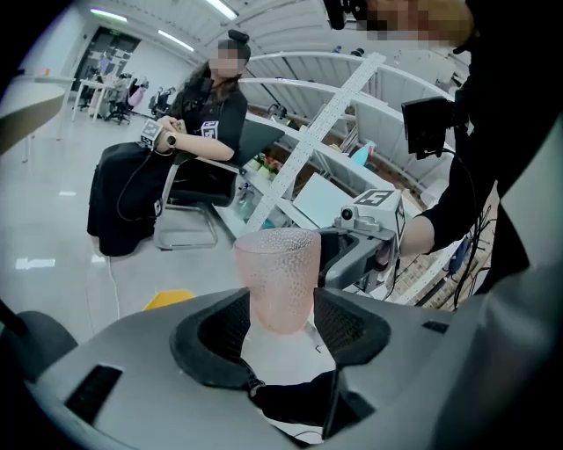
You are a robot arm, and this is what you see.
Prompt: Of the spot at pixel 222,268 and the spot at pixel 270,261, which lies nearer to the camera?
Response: the spot at pixel 270,261

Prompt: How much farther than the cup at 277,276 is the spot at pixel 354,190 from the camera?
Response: 1.040 metres

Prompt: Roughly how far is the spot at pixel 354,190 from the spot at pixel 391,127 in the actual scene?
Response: 0.622 metres

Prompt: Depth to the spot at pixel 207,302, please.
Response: 0.061 metres

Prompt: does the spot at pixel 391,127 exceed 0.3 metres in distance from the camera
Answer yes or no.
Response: yes

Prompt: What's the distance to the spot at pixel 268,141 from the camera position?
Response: 0.709 metres

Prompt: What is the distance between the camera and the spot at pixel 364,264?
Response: 0.123 metres

